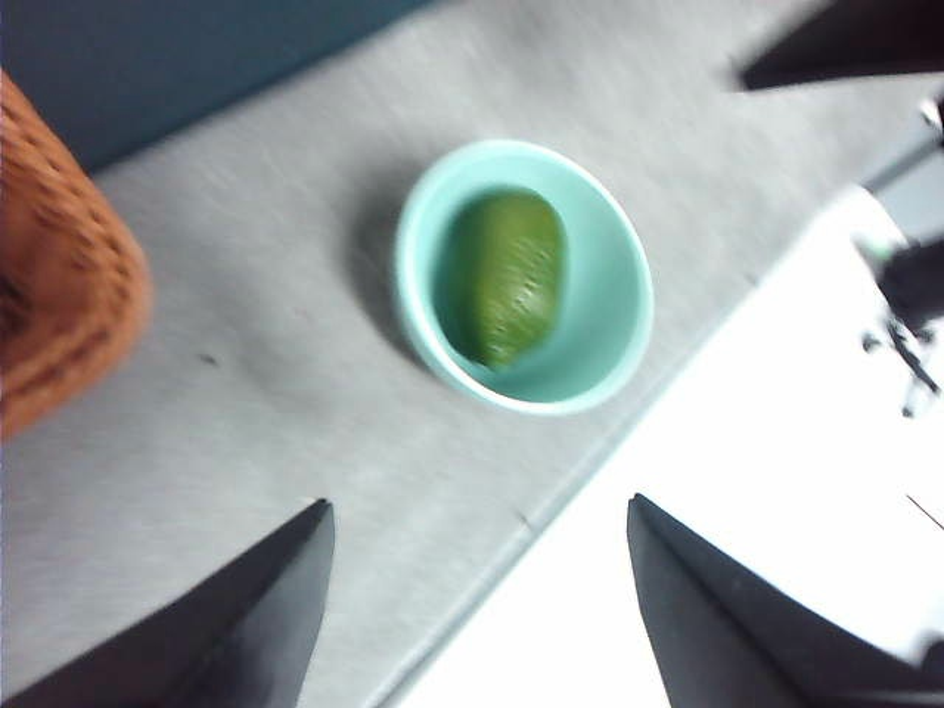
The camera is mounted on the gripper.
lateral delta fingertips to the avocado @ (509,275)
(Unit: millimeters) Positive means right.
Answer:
11
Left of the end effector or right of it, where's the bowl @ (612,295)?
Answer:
right
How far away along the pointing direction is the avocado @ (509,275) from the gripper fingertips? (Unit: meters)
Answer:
0.181
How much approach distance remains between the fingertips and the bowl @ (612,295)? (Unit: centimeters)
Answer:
20.8
